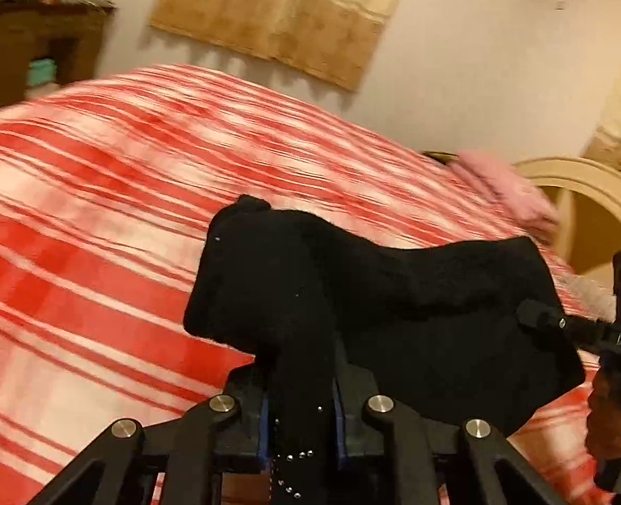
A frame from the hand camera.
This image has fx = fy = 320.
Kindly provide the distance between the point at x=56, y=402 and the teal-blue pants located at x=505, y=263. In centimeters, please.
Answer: teal-blue pants not visible
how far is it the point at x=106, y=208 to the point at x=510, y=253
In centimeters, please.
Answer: around 35.1 centimetres
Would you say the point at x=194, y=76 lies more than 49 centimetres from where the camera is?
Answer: yes
